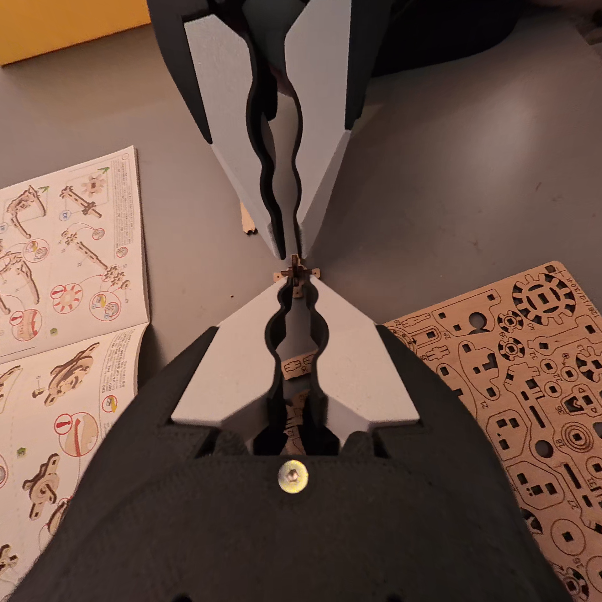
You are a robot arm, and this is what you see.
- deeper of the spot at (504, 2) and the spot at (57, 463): The spot at (504, 2).
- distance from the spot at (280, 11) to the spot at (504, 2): 197 millimetres.
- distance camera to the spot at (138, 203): 192 millimetres.
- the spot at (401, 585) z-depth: 38 millimetres.
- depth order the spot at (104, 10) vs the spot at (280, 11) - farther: The spot at (104, 10).
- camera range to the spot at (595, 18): 191 millimetres.
